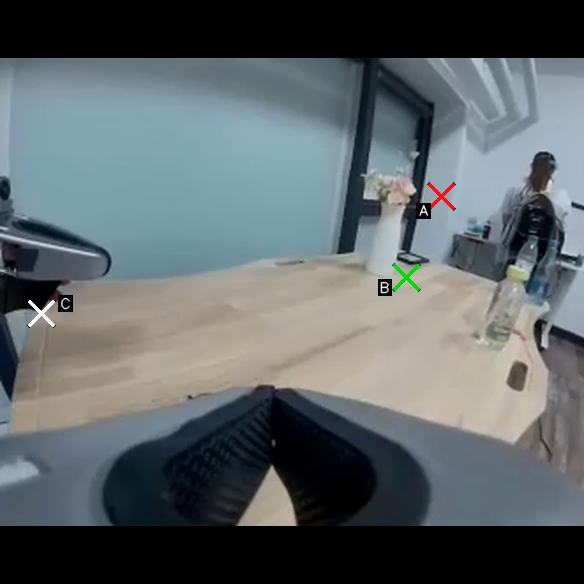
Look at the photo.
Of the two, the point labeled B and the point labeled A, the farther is the point labeled A.
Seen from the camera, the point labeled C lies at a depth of 39 centimetres.
